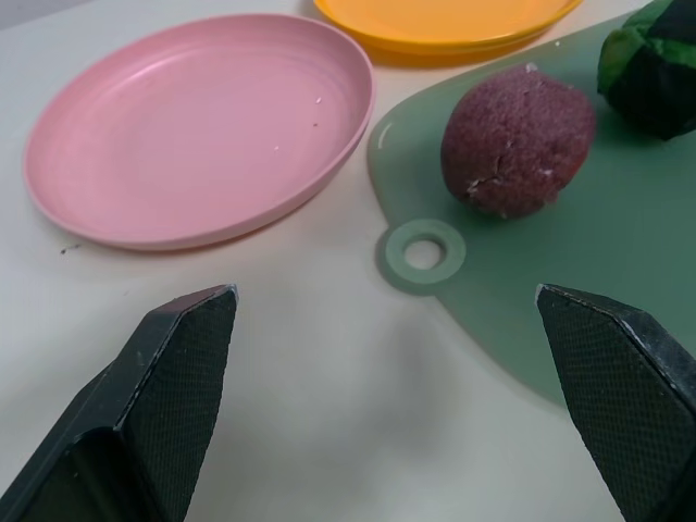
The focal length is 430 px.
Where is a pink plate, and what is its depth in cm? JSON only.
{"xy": [196, 131], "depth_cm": 26.1}
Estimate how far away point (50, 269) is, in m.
0.213
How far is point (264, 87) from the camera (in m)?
0.277
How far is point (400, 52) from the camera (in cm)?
27.3
